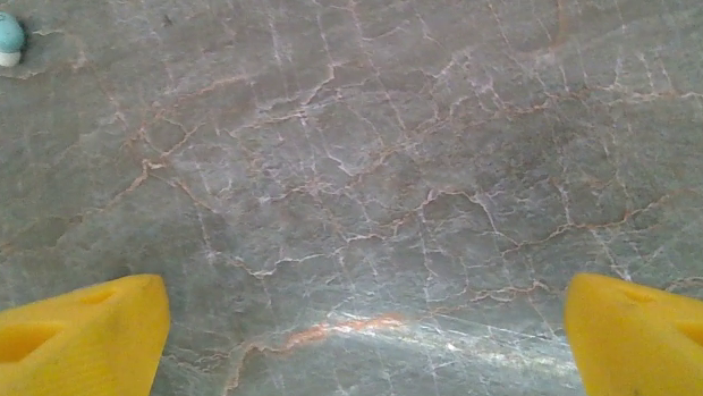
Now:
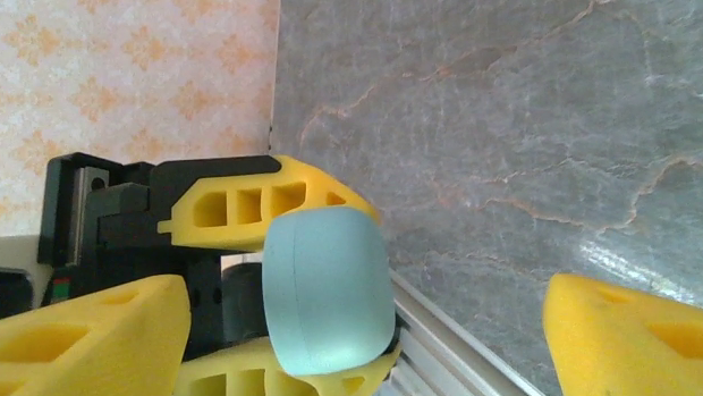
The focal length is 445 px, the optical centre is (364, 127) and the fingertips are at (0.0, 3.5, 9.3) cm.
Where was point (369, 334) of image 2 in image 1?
out of view
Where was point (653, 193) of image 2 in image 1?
[239, 386]
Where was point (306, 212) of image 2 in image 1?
out of view
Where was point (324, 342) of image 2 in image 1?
out of view
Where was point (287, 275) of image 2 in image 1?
out of view
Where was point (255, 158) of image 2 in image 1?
out of view
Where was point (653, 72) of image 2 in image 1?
[212, 248]
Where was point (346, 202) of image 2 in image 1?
out of view
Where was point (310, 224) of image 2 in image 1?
out of view
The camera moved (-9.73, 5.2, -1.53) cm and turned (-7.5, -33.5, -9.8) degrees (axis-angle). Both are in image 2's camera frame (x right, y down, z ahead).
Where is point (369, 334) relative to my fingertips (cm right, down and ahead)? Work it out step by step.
Same point in image 1: out of view, so can't triangulate
Estimated depth ≈ 10.6 cm
Right of the camera = (x - centre x) × depth / focal length = (369 - 364) × 10.6 / 445 = 0.1 cm
Down from the camera = (y - centre y) × depth / focal length = (334 - 127) × 10.6 / 445 = 4.9 cm
From the fingertips = (right, down, depth) - fingertips = (0.1, 4.9, 10.6) - (0.0, 3.5, 9.3) = (0.1, 1.4, 1.3) cm
Between the fingers? no
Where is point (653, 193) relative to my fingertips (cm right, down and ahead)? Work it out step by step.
Same point in image 1: (239, 386)
Lens distortion: small
Without the rotation = (239, 386) rotated by (7.5, 33.5, 9.8) degrees = (470, 309)
Shift in x = 470 - 653 = -183 px
Pixels from centre = 470 - 364 = 106 px
Depth = (focal length × move right - pixels from centre × move ahead) / shift = (445 × (-9.73) - 106 × (-1.53)) / (-183) = (-4329.85 - (-162.18)) / (-183) = -4167.67 / (-183) = 22.8 cm
Right of the camera ≈ 15.0 cm
Down from the camera ≈ 3.4 cm
From the fingertips = (right, down, depth) - fingertips = (15.0, 3.4, 22.8) - (0.0, 3.5, 9.3) = (15.0, -0.1, 13.5) cm
Between the fingers? no
